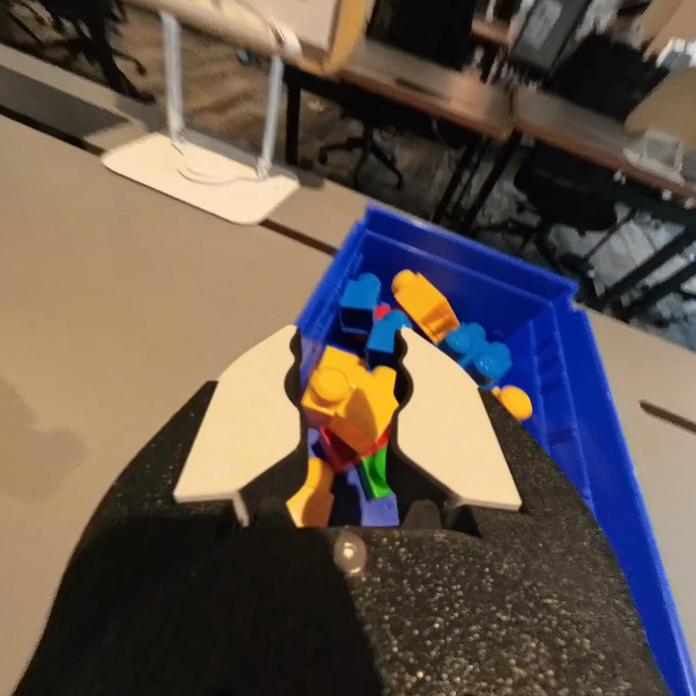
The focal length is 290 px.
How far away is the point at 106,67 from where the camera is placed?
6.142 ft

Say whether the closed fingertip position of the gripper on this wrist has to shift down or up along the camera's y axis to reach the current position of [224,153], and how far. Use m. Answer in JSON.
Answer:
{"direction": "up", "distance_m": 0.297}

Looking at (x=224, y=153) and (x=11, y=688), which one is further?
(x=224, y=153)

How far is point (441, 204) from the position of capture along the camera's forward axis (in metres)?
1.79

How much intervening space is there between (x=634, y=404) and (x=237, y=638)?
0.53 meters

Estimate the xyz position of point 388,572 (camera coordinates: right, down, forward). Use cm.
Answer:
(0.6, 3.6, 4.6)

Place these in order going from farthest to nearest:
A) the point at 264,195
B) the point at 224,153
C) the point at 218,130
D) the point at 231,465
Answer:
the point at 218,130 → the point at 224,153 → the point at 264,195 → the point at 231,465

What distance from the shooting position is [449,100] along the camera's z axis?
1278 mm

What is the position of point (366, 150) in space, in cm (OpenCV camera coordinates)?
(13.5, -143.2, 211.4)

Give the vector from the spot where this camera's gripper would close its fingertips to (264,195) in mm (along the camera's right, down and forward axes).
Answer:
(-120, -209, 277)

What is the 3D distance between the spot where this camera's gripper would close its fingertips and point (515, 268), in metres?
0.22

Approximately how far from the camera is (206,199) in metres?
0.39

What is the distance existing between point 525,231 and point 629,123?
0.73m

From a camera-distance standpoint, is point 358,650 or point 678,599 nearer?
point 358,650

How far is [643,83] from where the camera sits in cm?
151.6

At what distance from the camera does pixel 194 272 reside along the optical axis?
1.041ft

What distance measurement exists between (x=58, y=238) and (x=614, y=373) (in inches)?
27.71

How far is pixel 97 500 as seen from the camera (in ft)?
0.63

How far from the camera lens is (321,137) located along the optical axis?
2.50 m

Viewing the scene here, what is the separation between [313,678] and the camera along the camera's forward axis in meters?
0.04

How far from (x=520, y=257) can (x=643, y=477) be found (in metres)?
2.08

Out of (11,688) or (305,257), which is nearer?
(11,688)

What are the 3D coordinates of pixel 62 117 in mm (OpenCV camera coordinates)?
(-418, -338, 428)

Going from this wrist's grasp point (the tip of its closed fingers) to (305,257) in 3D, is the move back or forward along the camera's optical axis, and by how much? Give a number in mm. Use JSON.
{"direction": "forward", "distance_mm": 228}

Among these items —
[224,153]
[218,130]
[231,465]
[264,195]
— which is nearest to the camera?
[231,465]

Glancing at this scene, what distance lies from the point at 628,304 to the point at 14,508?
111.40 inches

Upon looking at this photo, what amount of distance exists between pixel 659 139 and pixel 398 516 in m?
1.84
